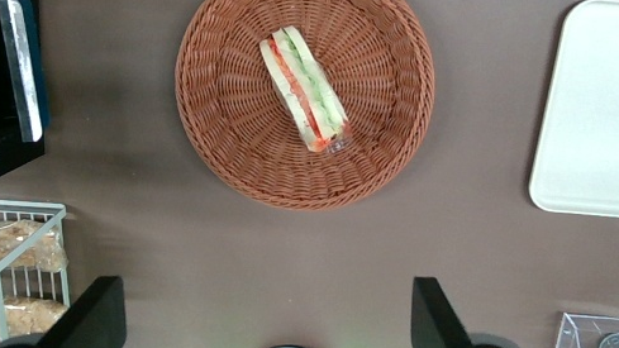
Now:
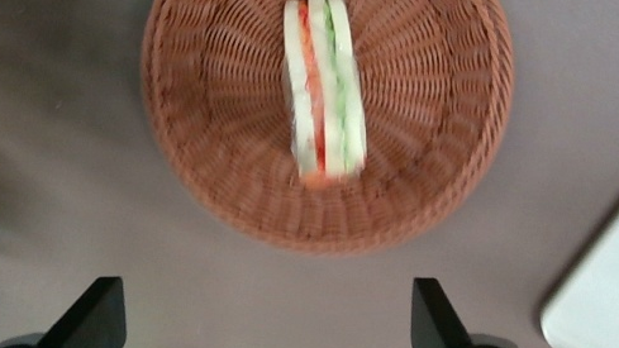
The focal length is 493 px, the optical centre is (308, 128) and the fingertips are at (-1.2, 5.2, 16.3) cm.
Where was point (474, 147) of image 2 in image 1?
[419, 88]
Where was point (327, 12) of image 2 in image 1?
[287, 38]
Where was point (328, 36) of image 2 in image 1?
[294, 53]
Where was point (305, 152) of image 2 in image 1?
[305, 130]
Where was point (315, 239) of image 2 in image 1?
[341, 193]
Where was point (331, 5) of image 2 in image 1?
[288, 33]
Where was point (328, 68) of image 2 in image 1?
[301, 74]
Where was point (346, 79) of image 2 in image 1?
[314, 75]
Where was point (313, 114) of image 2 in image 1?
[302, 105]
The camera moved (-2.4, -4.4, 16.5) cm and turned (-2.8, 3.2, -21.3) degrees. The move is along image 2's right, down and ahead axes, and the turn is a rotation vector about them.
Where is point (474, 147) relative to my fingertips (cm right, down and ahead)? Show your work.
Match in image 1: (419, 88)
Lens distortion: small
Without the rotation = (419, 88) rotated by (2.8, -3.2, 21.3) degrees = (403, 103)
Shift in x = 403 - 474 = -71 px
Pixels from centre = 403 - 308 = 95 px
Depth = (focal length * move right - pixels from centre * move ahead) / shift = (493 * (-2.4) - 95 * 16.5) / (-71) = (-1183.2 - 1567.5) / (-71) = -2750.7 / (-71) = 38.7 cm
Right of the camera = (x - centre x) * depth / focal length = (474 - 308) * 38.7 / 493 = 13.0 cm
Down from the camera = (y - centre y) * depth / focal length = (147 - 128) * 38.7 / 493 = 1.5 cm
From the fingertips = (right, down, depth) - fingertips = (13.0, 1.5, 38.7) - (-1.2, 5.2, 16.3) = (14.2, -3.7, 22.4) cm
Between the fingers? no
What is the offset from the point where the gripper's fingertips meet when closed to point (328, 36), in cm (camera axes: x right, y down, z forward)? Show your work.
Match in image 1: (294, 53)
Lens distortion: small
Without the rotation = (294, 53) rotated by (2.8, -3.2, 21.3) degrees = (300, 24)
Shift in x = 300 - 328 = -28 px
Pixels from centre = 300 - 308 = -8 px
Depth = (focal length * move right - pixels from centre * move ahead) / shift = (493 * (-2.4) - (-8) * 16.5) / (-28) = (-1183.2 - (-132)) / (-28) = -1051.2 / (-28) = 37.5 cm
Right of the camera = (x - centre x) * depth / focal length = (328 - 308) * 37.5 / 493 = 1.5 cm
Down from the camera = (y - centre y) * depth / focal length = (36 - 128) * 37.5 / 493 = -7.0 cm
From the fingertips = (right, down, depth) - fingertips = (1.5, -7.0, 37.5) - (-1.2, 5.2, 16.3) = (2.7, -12.2, 21.2) cm
Between the fingers? no
